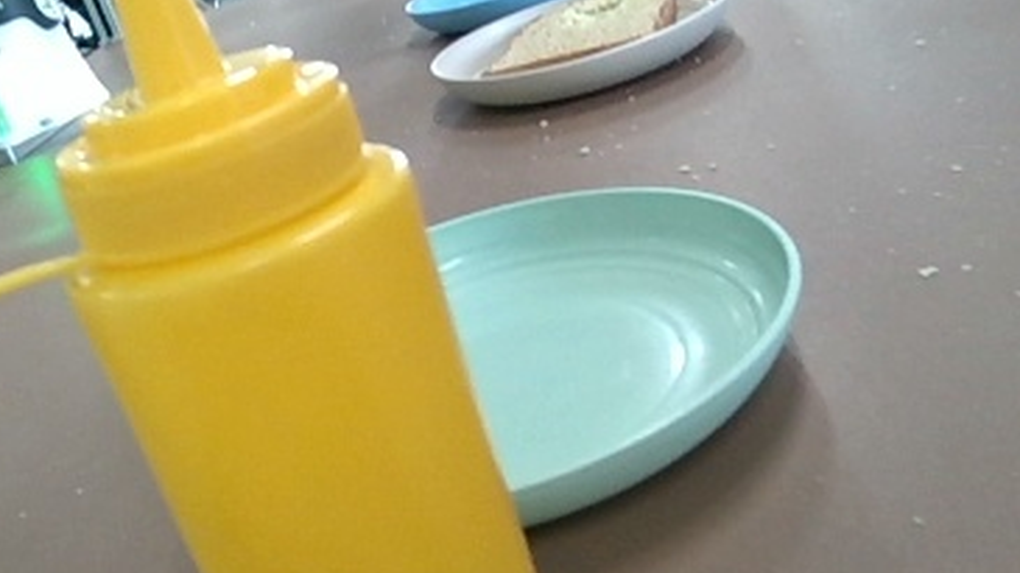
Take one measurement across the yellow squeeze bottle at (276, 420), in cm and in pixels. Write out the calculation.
Actual size ≈ 4.3 cm
Opposite edges: (150, 460), (462, 362)
Size in pixels = √((462 - 150)² + (460 - 362)²) = 327 px
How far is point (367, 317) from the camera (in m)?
0.132
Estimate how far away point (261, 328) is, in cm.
12.6
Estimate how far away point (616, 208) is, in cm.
41.3
